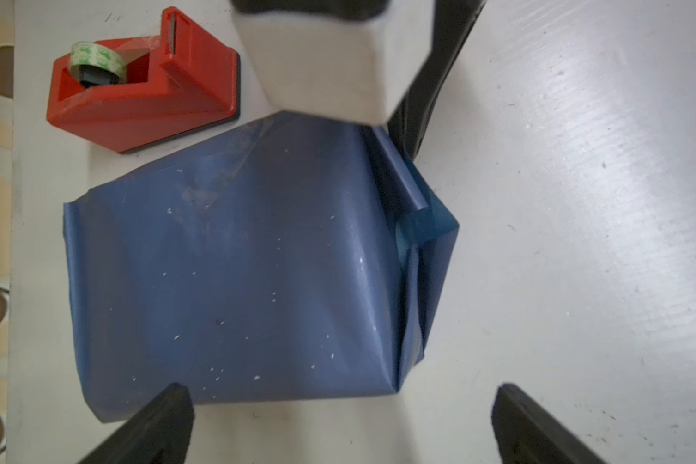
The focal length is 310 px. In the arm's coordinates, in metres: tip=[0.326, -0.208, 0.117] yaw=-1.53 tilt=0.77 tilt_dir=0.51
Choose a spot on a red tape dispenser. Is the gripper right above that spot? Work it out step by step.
Red tape dispenser: at (141, 87)
Spot straight below the gripper: (375, 374)
Error right in the image ~ -0.186 m
Error up in the image ~ 0.176 m
Image right, in the arm's axes = (cos(yaw), sin(yaw)) = (cos(-1.53), sin(-1.53)) = (0.041, -0.999)
Image up, in the arm's axes = (-sin(yaw), cos(yaw)) = (0.999, 0.041)
Move = error right * image right + error up * image up = -0.186 * (0.041, -0.999) + 0.176 * (0.999, 0.041) = (0.168, 0.193) m
Goal = tip + move = (0.326, -0.208) + (0.168, 0.193) = (0.494, -0.015) m
Distance to move = sqrt(0.168**2 + 0.193**2) = 0.256 m
Lined up (within 0.02 m)? 0.256 >= 0.02, so no
